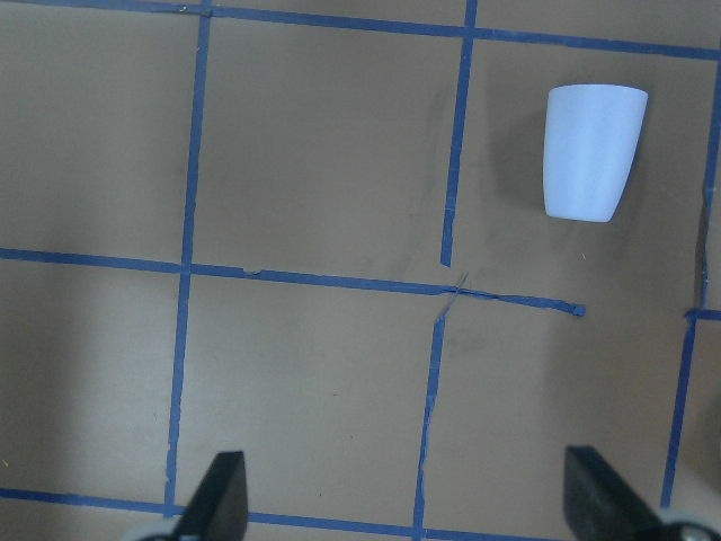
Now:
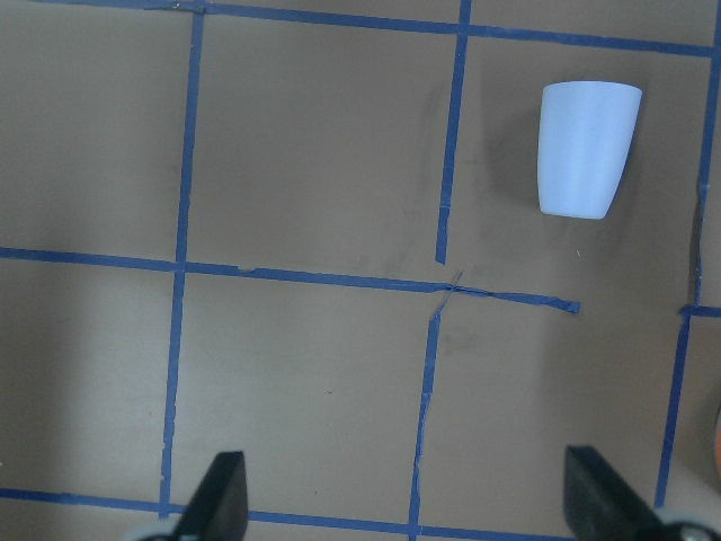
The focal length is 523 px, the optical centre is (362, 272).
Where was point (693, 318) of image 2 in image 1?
[699, 321]
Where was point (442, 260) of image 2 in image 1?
[447, 263]
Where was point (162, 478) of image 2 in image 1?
[167, 480]
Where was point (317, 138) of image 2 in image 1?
[322, 140]
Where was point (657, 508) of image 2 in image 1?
[660, 509]
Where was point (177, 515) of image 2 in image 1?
[179, 516]
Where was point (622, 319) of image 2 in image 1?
[627, 322]
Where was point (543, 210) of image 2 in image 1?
[549, 213]
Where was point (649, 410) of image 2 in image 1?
[654, 414]
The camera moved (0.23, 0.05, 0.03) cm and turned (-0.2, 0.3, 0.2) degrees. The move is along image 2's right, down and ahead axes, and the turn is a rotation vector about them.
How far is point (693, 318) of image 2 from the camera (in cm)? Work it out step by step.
Match in image 1: (699, 321)
Lens distortion: small
Corrected for the turn = (699, 321) rotated by (0.2, -0.3, -0.2) degrees = (695, 318)
Parallax in x = 695 − 693 = 2 px, too small to triangulate
Estimated depth ≈ 49.5 cm
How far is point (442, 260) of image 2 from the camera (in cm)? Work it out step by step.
Match in image 1: (447, 263)
Lens distortion: small
Corrected for the turn = (447, 263) rotated by (0.2, -0.3, -0.2) degrees = (444, 261)
Parallax in x = 444 − 442 = 2 px, too small to triangulate
Estimated depth ≈ 49.3 cm
